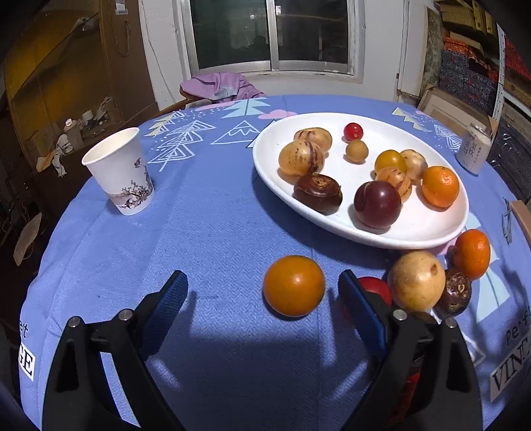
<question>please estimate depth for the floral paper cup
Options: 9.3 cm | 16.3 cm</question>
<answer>16.3 cm</answer>
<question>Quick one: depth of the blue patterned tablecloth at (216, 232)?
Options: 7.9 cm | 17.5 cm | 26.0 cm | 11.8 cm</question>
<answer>17.5 cm</answer>
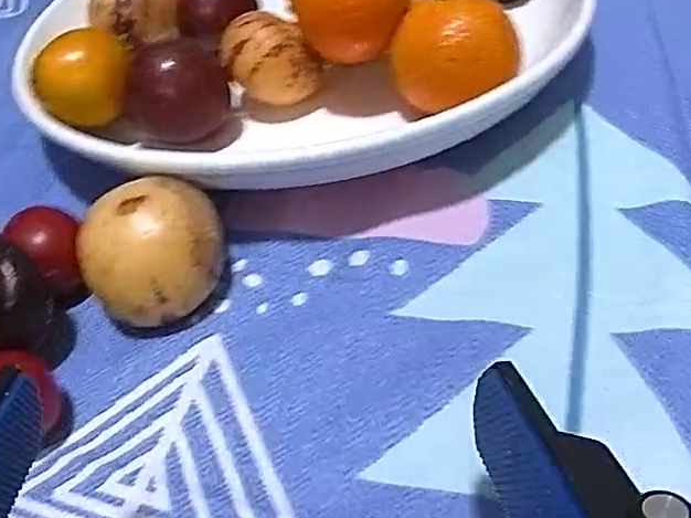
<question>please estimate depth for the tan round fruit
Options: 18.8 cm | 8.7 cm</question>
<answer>18.8 cm</answer>
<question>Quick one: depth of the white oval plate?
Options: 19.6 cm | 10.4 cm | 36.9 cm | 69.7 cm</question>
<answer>19.6 cm</answer>
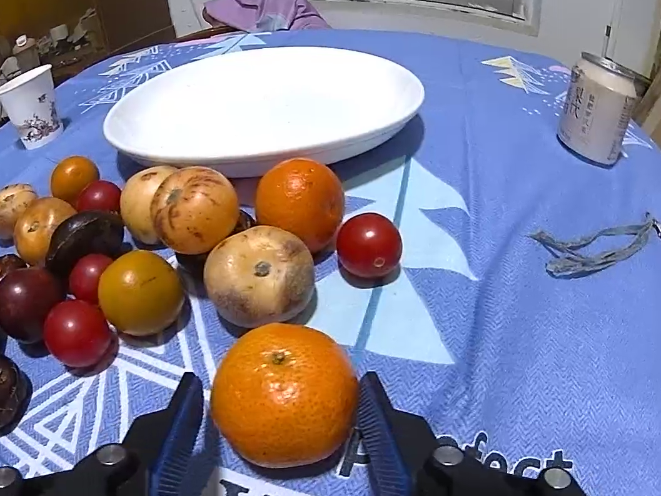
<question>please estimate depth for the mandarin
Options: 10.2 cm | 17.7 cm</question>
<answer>10.2 cm</answer>
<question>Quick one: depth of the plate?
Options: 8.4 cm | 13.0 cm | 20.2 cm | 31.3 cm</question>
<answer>31.3 cm</answer>
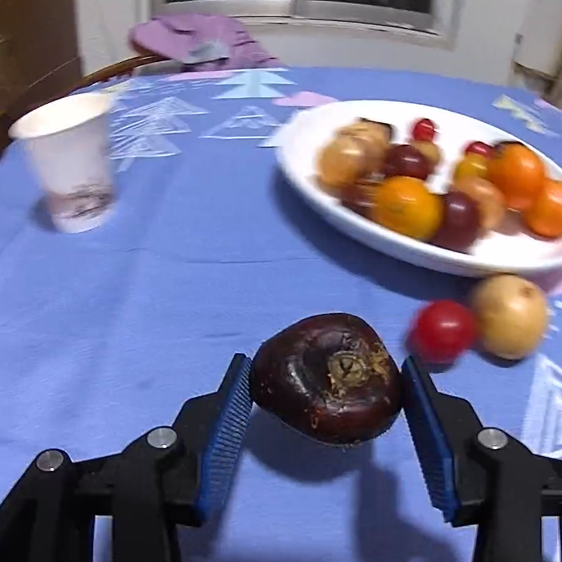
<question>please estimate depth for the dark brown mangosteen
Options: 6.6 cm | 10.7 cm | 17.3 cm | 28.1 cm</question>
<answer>10.7 cm</answer>
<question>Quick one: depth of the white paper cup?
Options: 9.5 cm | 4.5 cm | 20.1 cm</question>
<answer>20.1 cm</answer>
